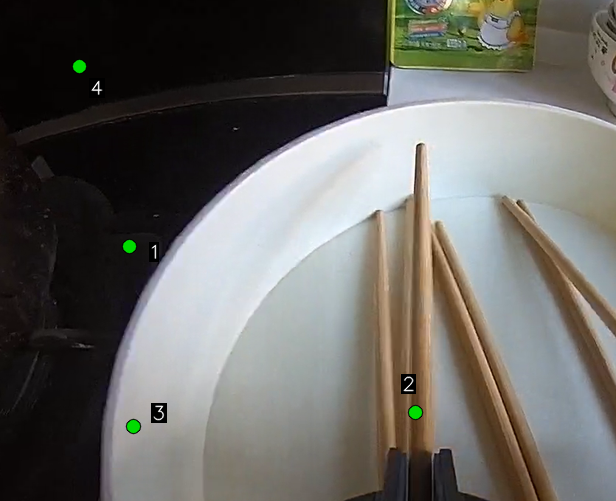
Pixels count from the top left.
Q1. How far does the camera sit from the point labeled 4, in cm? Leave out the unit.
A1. 35.2

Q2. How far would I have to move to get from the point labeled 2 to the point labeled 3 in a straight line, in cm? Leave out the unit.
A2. 9.9

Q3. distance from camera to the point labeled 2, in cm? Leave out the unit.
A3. 15.2

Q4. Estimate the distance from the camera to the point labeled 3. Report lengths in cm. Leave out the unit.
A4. 12.7

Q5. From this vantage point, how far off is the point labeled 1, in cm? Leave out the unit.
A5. 23.3

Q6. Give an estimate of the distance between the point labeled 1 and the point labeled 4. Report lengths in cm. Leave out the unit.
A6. 23.9

